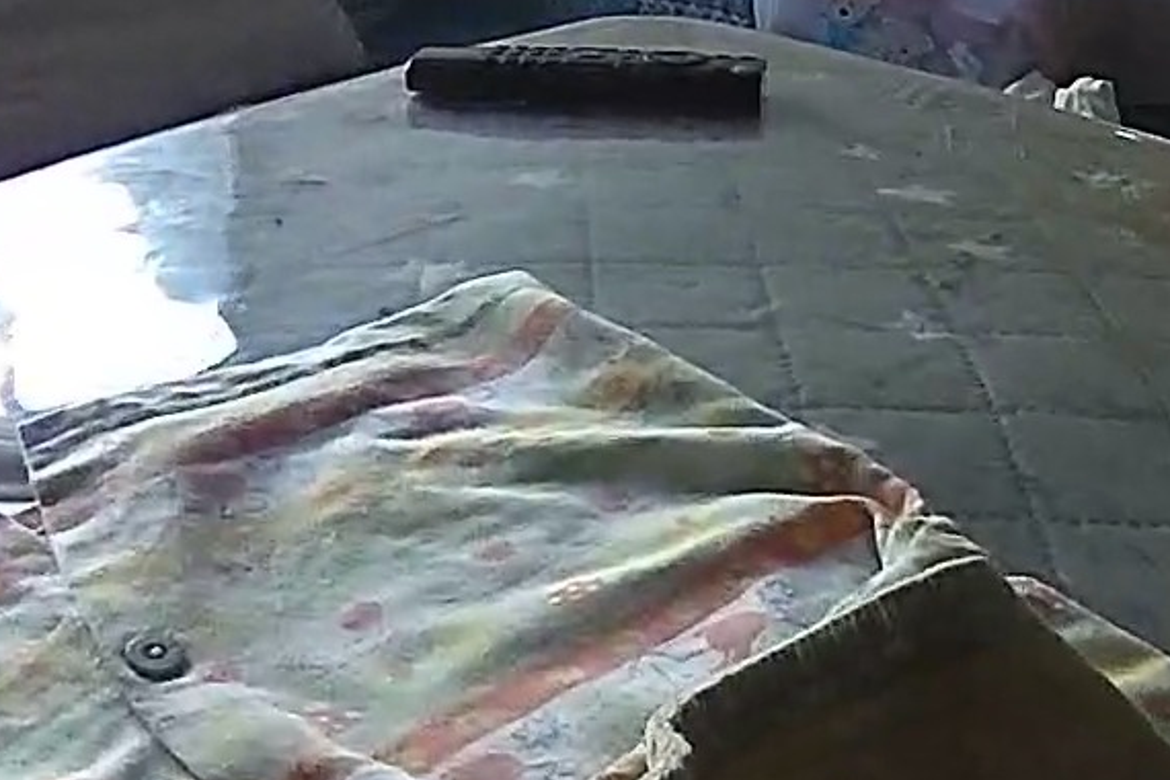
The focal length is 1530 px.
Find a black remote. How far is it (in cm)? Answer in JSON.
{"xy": [590, 79], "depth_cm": 66.7}
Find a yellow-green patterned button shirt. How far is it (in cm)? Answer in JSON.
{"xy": [302, 649], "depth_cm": 31.9}
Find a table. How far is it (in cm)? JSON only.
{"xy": [1144, 362], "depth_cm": 44.7}
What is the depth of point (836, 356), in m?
0.443
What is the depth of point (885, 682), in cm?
17.2
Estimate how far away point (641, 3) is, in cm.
196.4
